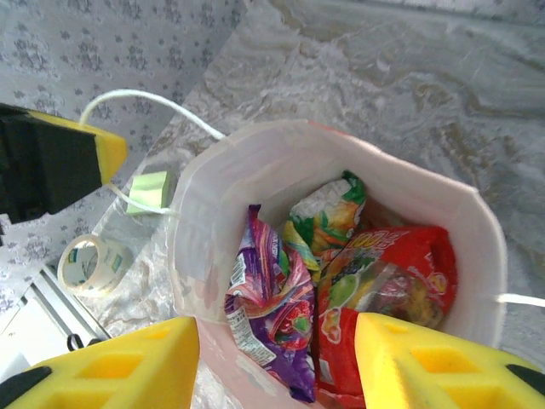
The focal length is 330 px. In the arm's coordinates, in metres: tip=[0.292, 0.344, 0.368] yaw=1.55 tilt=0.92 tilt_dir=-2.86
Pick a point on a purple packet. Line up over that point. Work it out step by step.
Purple packet: pixel (267, 313)
Spot straight below the gripper: (385, 346)
Error right in the image: about -0.079 m
Error up in the image: about 0.025 m
Image right, in the arm's axes = (cos(yaw), sin(yaw)) = (cos(1.55), sin(1.55)) = (0.021, 1.000)
Image up, in the arm's axes = (-sin(yaw), cos(yaw)) = (-1.000, 0.021)
Move = error right * image right + error up * image up = -0.079 * (0.021, 1.000) + 0.025 * (-1.000, 0.021) = (-0.027, -0.078) m
Target = tip + move = (0.292, 0.344) + (-0.027, -0.078) = (0.265, 0.266) m
Length of the move = sqrt((-0.027)^2 + (-0.078)^2) = 0.083 m
Already lined up (within 0.02 m)? 0.083 >= 0.02, so no
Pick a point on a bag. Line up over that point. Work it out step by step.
Bag: pixel (271, 164)
Spot straight below the gripper: (385, 346)
Error right in the image: about -0.056 m
Error up in the image: about 0.142 m
Image right, in the arm's axes = (cos(yaw), sin(yaw)) = (cos(1.55), sin(1.55)) = (0.021, 1.000)
Image up, in the arm's axes = (-sin(yaw), cos(yaw)) = (-1.000, 0.021)
Move = error right * image right + error up * image up = -0.056 * (0.021, 1.000) + 0.142 * (-1.000, 0.021) = (-0.143, -0.053) m
Target = tip + move = (0.292, 0.344) + (-0.143, -0.053) = (0.149, 0.291) m
Length of the move = sqrt((-0.143)^2 + (-0.053)^2) = 0.153 m
Already lined up (within 0.02 m)? 0.153 >= 0.02, so no
